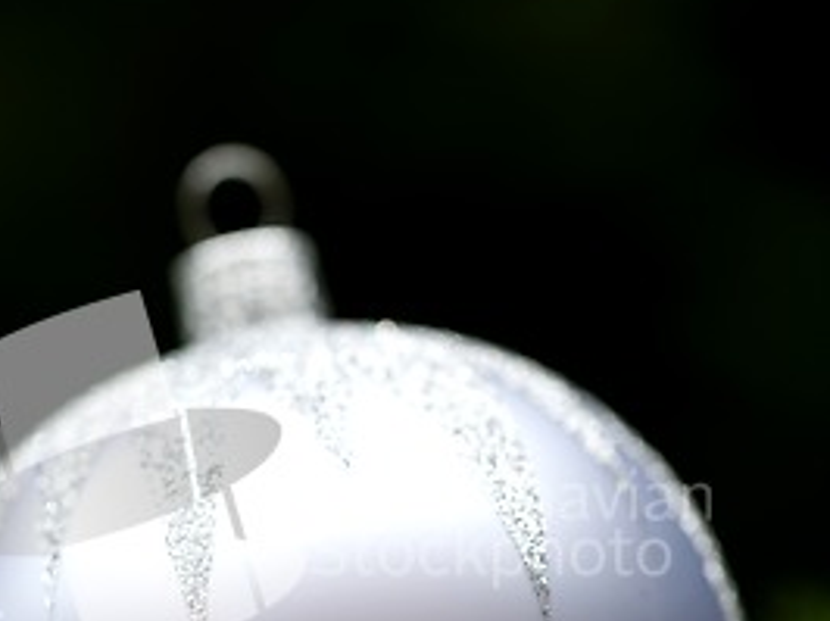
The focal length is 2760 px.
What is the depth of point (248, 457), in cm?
20.7
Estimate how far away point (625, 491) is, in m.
0.212
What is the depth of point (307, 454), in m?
0.206
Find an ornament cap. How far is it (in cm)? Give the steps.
Pixel: (241, 254)
Opposite edges: (226, 145), (251, 322)
Size in the image = √((251 − 226)² + (322 − 145)²) = 179 px
Physical size ≈ 1.6 cm
Distance from the camera = focal length × physical size ÷ size in the image = 2760 × 1.6 ÷ 179 = 24.7 cm
